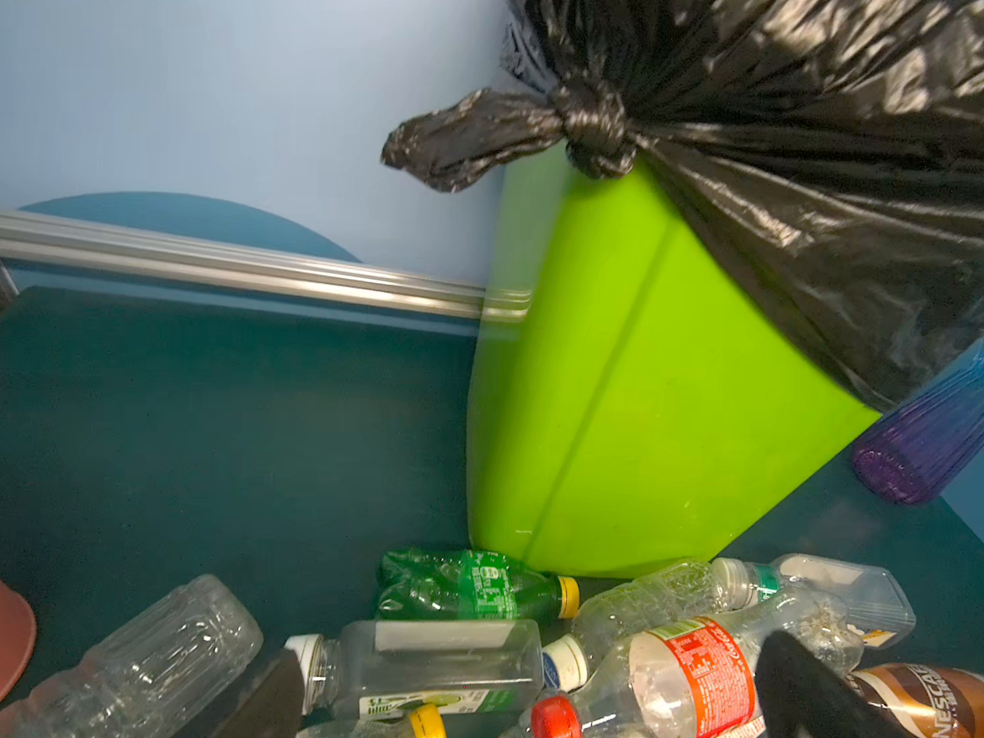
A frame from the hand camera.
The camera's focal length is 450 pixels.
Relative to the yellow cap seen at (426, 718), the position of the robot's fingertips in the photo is higher.
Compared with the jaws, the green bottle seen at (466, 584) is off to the left.
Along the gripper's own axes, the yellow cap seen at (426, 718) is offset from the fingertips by 5.3 cm left, 18.6 cm down and 9.6 cm forward.
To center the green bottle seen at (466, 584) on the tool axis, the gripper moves 3.6 cm left and 16.8 cm down.
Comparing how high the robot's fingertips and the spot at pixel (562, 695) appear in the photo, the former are higher.
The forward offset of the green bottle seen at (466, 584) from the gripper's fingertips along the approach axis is 17.2 cm.
